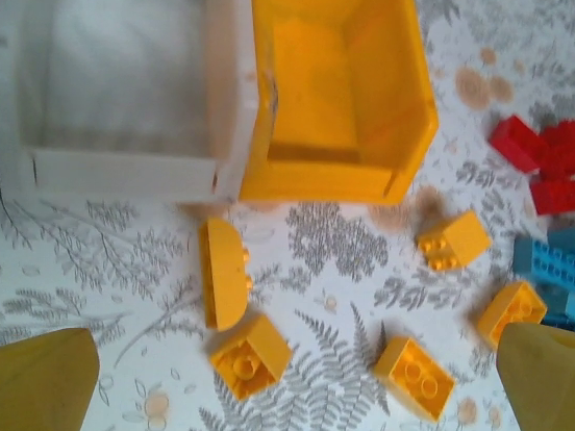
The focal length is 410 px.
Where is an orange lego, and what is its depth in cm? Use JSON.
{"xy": [415, 379], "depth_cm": 26.7}
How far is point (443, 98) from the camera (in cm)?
38.2
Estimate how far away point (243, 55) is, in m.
0.217
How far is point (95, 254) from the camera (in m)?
0.235
